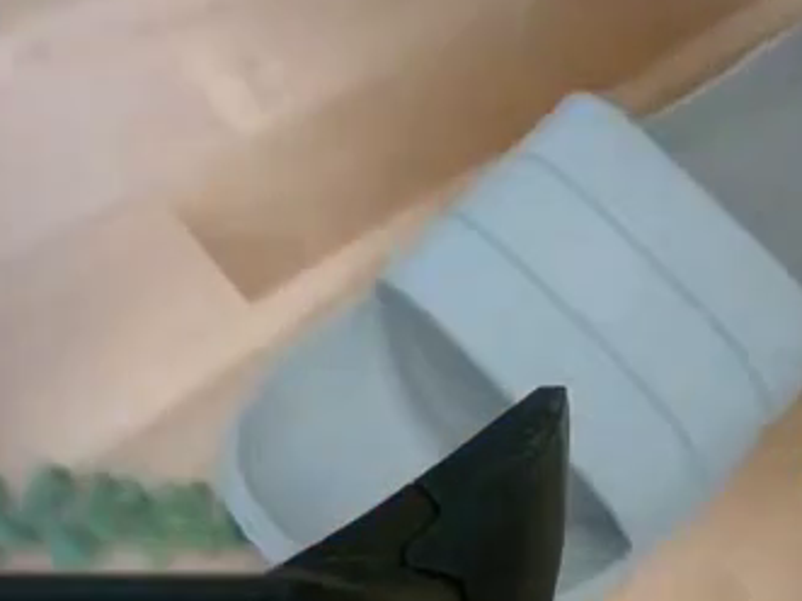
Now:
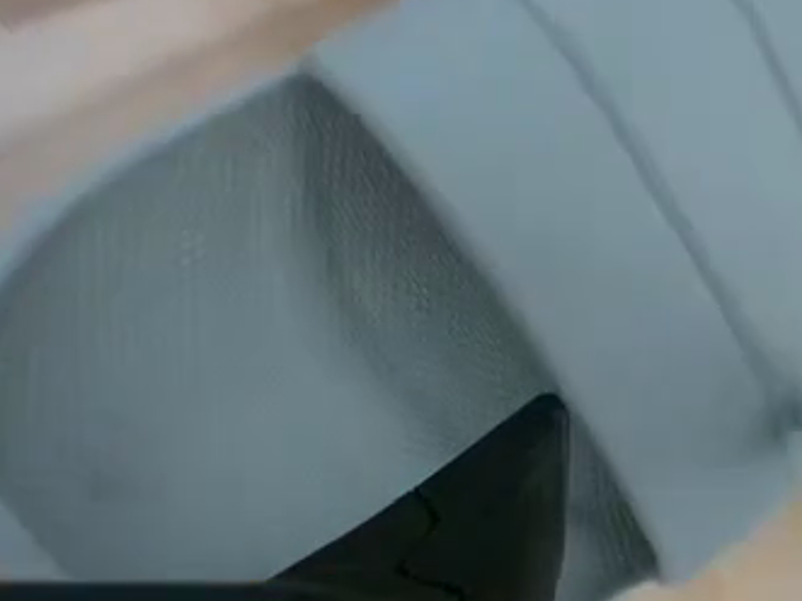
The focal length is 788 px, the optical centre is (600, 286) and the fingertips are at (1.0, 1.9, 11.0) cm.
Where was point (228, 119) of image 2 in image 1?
[352, 318]
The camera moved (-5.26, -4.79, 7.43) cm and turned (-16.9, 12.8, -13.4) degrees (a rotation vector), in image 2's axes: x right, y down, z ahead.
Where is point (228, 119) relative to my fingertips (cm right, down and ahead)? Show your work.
In image 1: (352, 318)
Lens distortion: small
Corrected for the turn = (352, 318) rotated by (16.9, -12.8, 13.4) degrees = (152, -19)
Disparity in y = -19 − 119 = -138 px
Pixels from centre = -19 − 286 = -305 px
Depth = (focal length × move down − pixels from centre × move ahead) ÷ disparity = (788 × (-4.79) − (-305) × 7.43) ÷ (-138) = (-3774.52 − (-2266.15)) ÷ (-138) = -1508.37 ÷ (-138) = 10.9 cm
Right of the camera = (x − centre x) × depth ÷ focal length = (228 − 600) × 10.9 ÷ 788 = -5.1 cm
Down from the camera = (y − centre y) × depth ÷ focal length = (119 − 286) × 10.9 ÷ 788 = -2.3 cm
From the fingertips = (right, down, depth) − fingertips = (-5.1, -2.3, 10.9) − (1.0, 1.9, 11.0) = (-6.1, -4.2, -0.1) cm
Would the fingertips close on that exact spot? no
